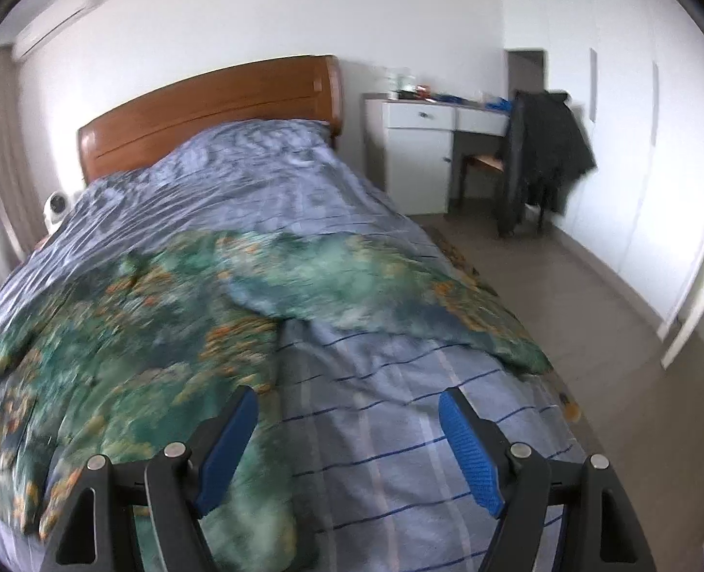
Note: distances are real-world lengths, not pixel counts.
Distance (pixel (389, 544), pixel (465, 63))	271 cm.
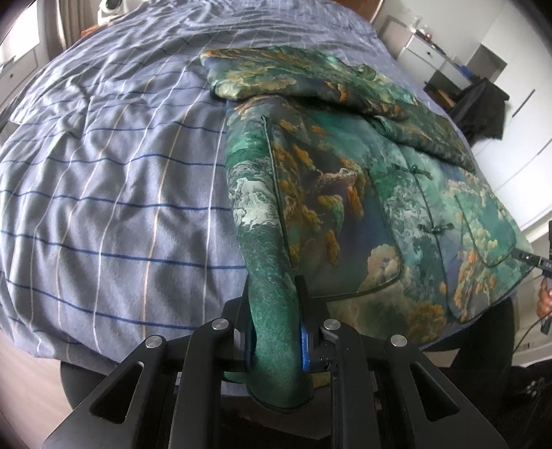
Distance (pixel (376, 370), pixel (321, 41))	90 cm.
